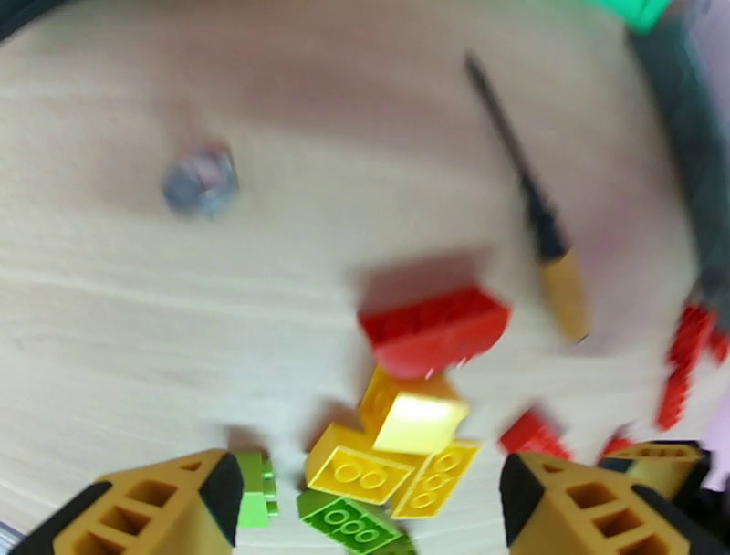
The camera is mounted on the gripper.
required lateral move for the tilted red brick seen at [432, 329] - Right
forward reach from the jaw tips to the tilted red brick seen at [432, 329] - 7.3 cm
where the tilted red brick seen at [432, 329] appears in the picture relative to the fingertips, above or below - Above
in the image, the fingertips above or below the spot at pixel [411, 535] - Above
